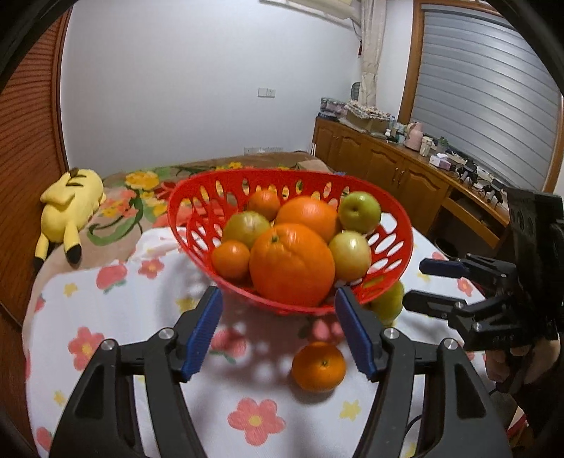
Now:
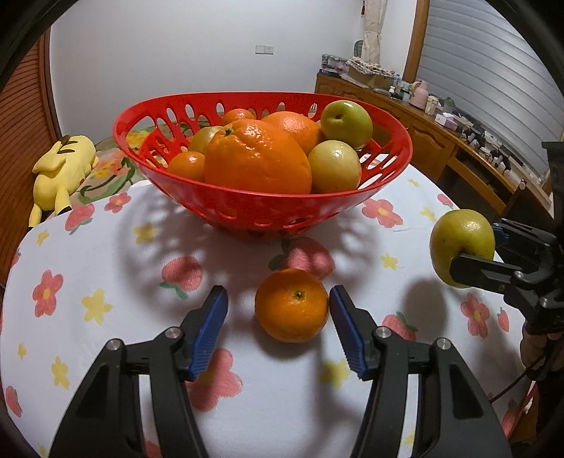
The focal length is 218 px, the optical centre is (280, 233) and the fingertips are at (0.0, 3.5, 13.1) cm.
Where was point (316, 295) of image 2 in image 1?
[336, 361]
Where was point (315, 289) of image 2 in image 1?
[335, 357]
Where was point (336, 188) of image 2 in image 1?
[352, 275]
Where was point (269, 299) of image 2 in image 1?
[304, 367]
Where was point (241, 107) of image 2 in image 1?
[264, 185]
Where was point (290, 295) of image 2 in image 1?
[318, 364]
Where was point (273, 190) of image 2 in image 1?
[309, 289]
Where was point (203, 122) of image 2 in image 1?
[231, 199]
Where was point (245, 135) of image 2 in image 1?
[290, 244]
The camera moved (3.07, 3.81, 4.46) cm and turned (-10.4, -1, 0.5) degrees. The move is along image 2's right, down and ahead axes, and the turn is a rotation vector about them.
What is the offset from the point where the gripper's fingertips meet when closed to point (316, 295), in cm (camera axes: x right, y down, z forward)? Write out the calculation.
In image 1: (336, 361)
Lens distortion: too large to triangulate
Estimated depth ≈ 11.4 cm
Right of the camera ≈ 1.9 cm
Down from the camera ≈ 3.4 cm
Offset = (right, down, depth) - fingertips = (1.9, 3.4, 11.4) - (0.0, 3.5, 13.1) = (1.9, -0.1, -1.7) cm
Is that point where the fingertips would close? yes
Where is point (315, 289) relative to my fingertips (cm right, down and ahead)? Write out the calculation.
In image 1: (335, 357)
Lens distortion: too large to triangulate
Estimated depth ≈ 11.7 cm
Right of the camera = (x - centre x) · depth / focal length = (315 - 280) · 11.7 / 218 = 1.9 cm
Down from the camera = (y - centre y) · depth / focal length = (289 - 233) · 11.7 / 218 = 3.0 cm
Offset = (right, down, depth) - fingertips = (1.9, 3.0, 11.7) - (0.0, 3.5, 13.1) = (1.9, -0.5, -1.4) cm
Is that point where the fingertips would close? yes
